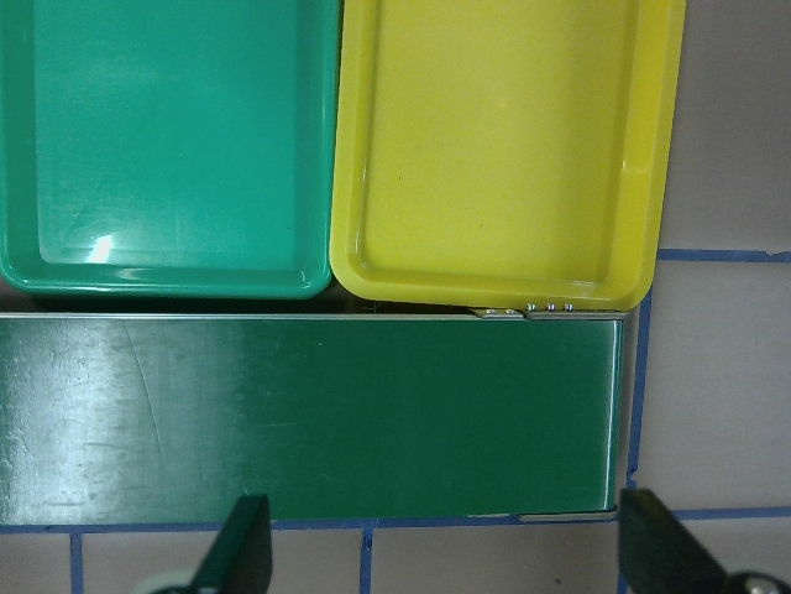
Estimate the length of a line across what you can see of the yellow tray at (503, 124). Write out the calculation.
True size ≈ 26.1 cm
Opposite edges: (336, 139), (666, 158)
Apparent size = √((666 - 336)² + (158 - 139)²) = 331 px
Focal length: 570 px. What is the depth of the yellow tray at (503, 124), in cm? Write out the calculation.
Distance = focal length · true size / apparent size = 570 · 26.1 / 331 = 44.9 cm
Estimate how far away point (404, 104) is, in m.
0.46
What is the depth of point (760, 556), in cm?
54.0
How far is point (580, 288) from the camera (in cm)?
48.2
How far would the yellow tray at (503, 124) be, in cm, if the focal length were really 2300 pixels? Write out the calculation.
Distance = focal length · true size / apparent size = 2300 · 26.1 / 331 = 181.4 cm
